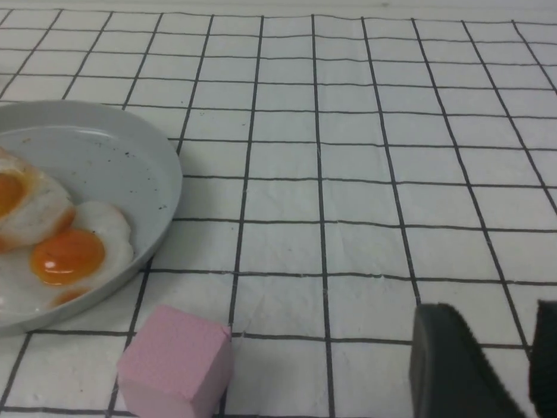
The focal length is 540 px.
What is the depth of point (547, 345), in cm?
10.9
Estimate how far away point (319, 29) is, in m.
0.498
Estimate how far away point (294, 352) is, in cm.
25.5
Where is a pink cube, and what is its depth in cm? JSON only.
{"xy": [176, 362], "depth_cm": 21.3}
